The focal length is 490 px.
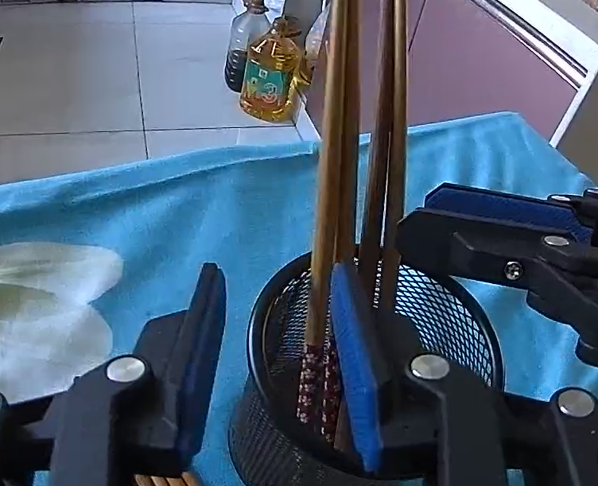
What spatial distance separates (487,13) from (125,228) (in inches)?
28.00

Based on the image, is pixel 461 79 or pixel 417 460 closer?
pixel 417 460

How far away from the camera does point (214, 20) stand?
2.059 m

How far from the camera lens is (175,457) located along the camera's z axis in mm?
72

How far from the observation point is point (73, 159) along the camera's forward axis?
1316 mm

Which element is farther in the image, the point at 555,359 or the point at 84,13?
the point at 84,13

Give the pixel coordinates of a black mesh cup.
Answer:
(448, 339)

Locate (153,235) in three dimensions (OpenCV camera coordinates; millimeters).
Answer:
(-86, -3, 282)

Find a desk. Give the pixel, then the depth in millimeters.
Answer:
[472, 148], 423 millimeters

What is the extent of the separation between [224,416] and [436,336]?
0.107m

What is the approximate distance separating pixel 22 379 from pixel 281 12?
5.422ft

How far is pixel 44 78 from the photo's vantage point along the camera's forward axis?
1.524m

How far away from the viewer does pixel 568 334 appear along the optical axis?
0.982 ft

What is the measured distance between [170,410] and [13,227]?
23.1 centimetres

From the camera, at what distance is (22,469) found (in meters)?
0.067

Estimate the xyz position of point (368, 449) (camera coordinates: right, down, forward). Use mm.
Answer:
(12, 36, 79)

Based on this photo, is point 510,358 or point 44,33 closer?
point 510,358

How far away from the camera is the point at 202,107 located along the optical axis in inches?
63.43

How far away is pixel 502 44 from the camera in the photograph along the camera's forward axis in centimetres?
70.0
